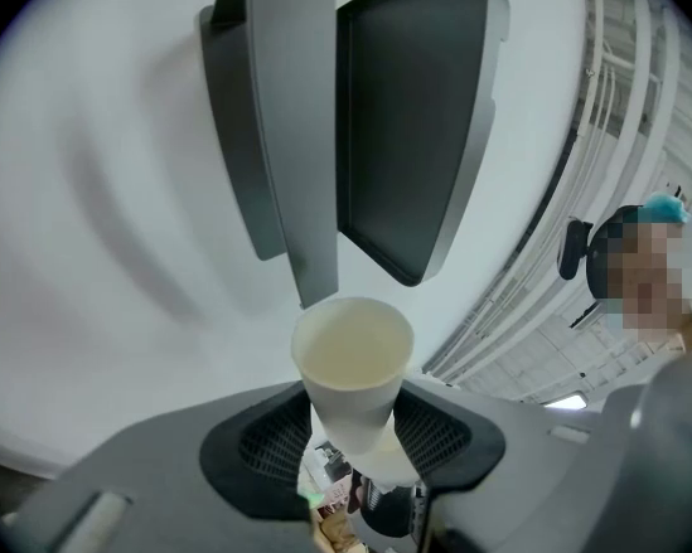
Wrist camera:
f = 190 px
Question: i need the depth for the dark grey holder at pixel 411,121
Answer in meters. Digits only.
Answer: 0.079

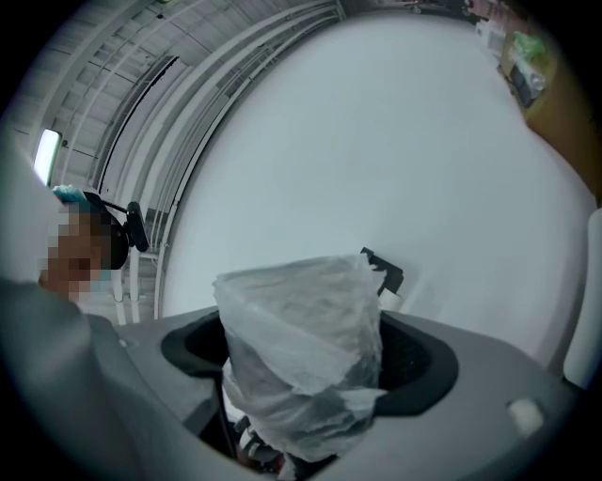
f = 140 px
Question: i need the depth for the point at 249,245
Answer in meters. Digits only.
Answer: 0.538

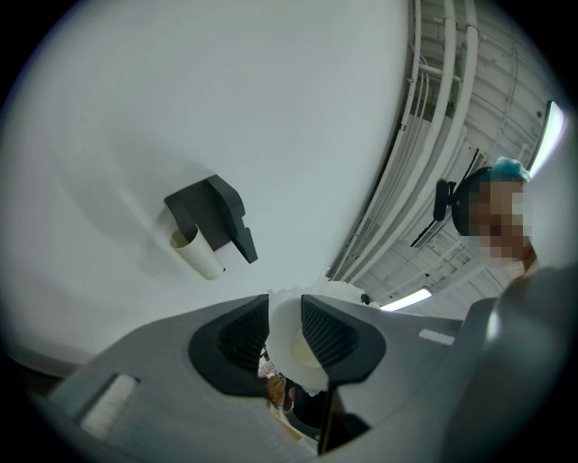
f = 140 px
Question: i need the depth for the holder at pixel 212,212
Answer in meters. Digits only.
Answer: 0.263

